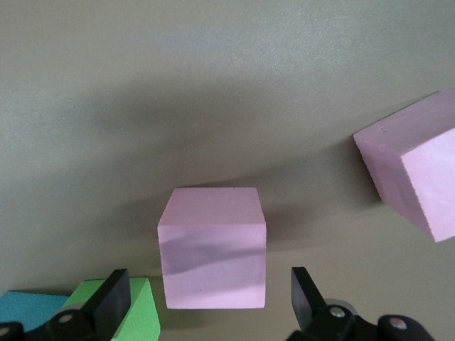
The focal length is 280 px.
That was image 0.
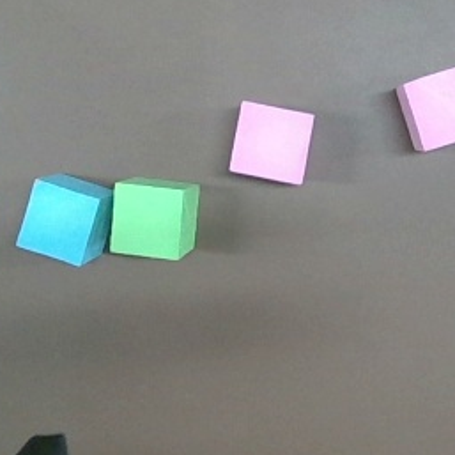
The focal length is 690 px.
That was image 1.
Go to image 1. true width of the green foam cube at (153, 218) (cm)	7
